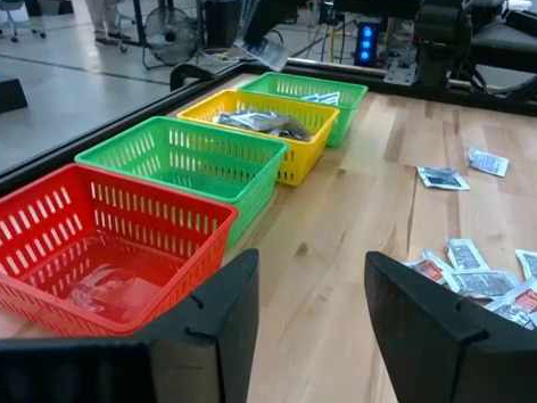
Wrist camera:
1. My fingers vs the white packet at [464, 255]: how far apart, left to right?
right: 15.2 cm
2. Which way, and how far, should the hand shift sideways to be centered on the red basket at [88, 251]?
left: 17.3 cm
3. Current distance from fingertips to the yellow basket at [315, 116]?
~39.4 cm
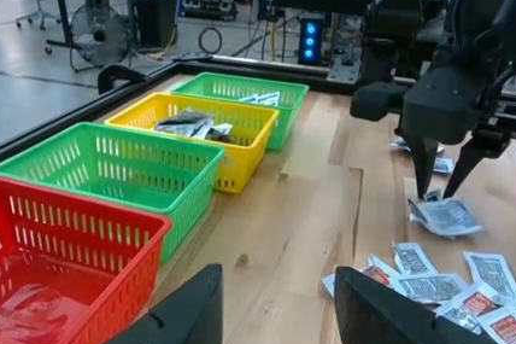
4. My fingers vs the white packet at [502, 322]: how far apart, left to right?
right: 16.9 cm
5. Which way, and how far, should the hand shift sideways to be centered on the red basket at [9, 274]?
left: 19.2 cm
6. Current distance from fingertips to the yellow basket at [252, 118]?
~39.4 cm
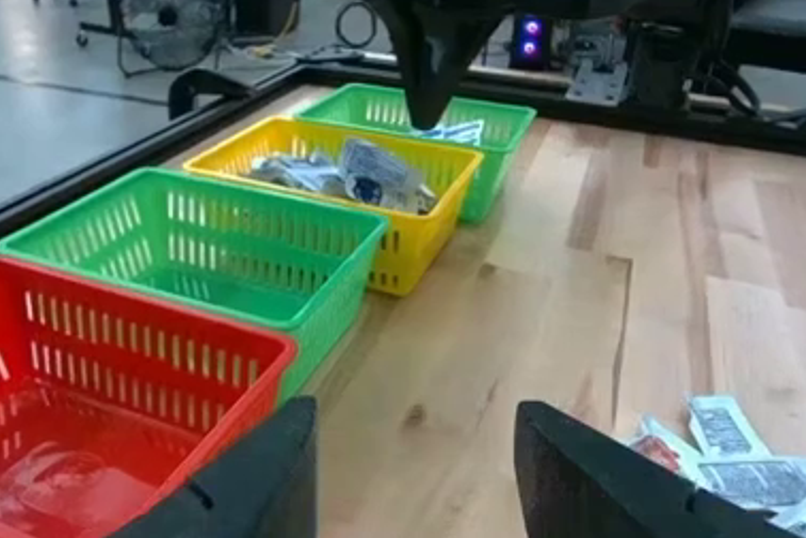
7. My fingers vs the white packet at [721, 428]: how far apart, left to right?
right: 16.0 cm
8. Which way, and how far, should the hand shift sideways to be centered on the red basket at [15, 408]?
left: 16.9 cm
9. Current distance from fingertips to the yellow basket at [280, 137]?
~44.2 cm
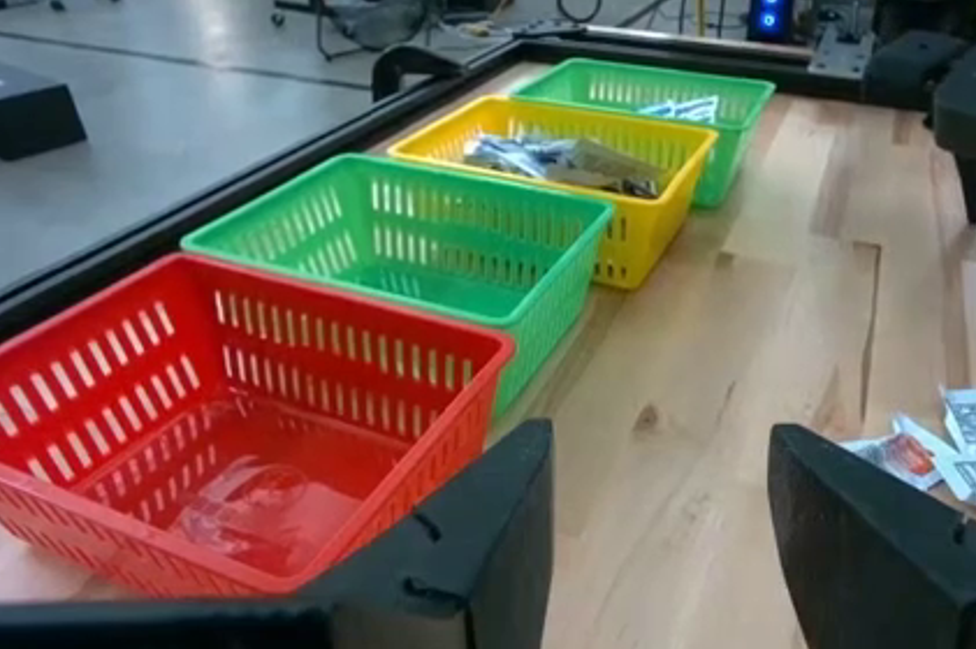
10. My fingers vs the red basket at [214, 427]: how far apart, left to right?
left: 17.1 cm
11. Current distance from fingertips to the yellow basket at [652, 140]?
~39.7 cm
